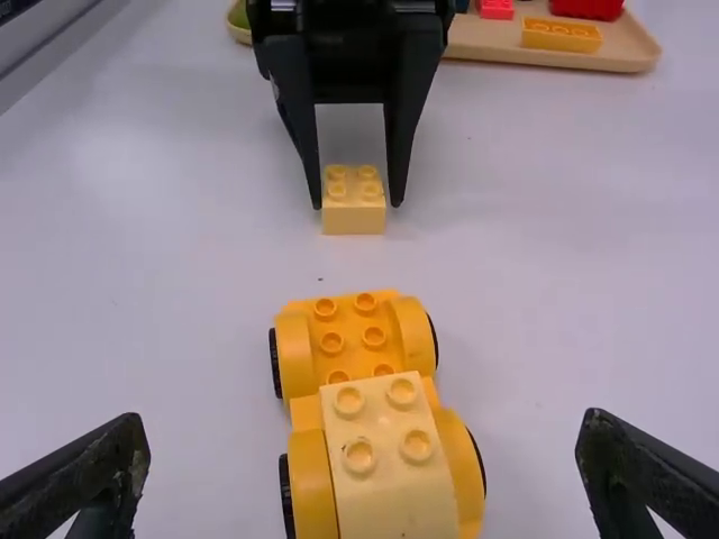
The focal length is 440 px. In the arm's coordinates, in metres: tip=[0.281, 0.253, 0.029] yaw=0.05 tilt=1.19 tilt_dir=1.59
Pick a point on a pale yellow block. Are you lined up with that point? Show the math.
Pale yellow block: at (388, 459)
Where the gripper would land, going straight down: (357, 478)
Error right in the picture ≈ 0.008 m
Error up in the picture ≈ 0.006 m
Picture right, in the arm's axes = (cos(yaw), sin(yaw)) = (cos(0.05), sin(0.05)) = (0.999, 0.050)
Picture up, in the arm's axes = (-sin(yaw), cos(yaw)) = (-0.050, 0.999)
Move = error right × picture right + error up × picture up = 0.008 × (0.999, 0.050) + 0.006 × (-0.050, 0.999) = (0.008, 0.006) m
Target = tip + move = (0.281, 0.253) + (0.008, 0.006) = (0.289, 0.259) m
Distance to move = √(0.008² + 0.006²) = 0.010 m
Lined up (within 0.02 m)? 0.010 < 0.02, so yes
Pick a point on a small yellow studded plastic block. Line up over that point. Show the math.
Small yellow studded plastic block: at (551, 34)
Where the gripper would land, going straight down: (357, 478)
Error right in the picture ≈ 0.155 m
Error up in the picture ≈ 0.344 m
Picture right, in the arm's axes = (cos(yaw), sin(yaw)) = (cos(0.05), sin(0.05)) = (0.999, 0.050)
Picture up, in the arm's axes = (-sin(yaw), cos(yaw)) = (-0.050, 0.999)
Move = error right × picture right + error up × picture up = 0.155 × (0.999, 0.050) + 0.344 × (-0.050, 0.999) = (0.138, 0.351) m
Target = tip + move = (0.281, 0.253) + (0.138, 0.351) = (0.419, 0.604) m
Distance to move = √(0.138² + 0.351²) = 0.377 m
Already lined up (within 0.02 m)? 0.377 ≥ 0.02, so no
